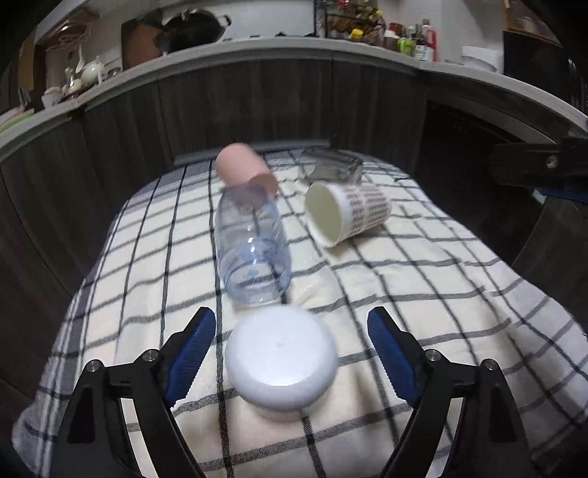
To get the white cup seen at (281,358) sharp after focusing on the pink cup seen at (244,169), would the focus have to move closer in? yes
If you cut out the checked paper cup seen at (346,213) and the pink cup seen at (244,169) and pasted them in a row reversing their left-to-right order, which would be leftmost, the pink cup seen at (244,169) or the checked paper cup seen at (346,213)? the checked paper cup
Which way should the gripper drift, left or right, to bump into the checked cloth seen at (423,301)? right
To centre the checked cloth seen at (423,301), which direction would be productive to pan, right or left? right
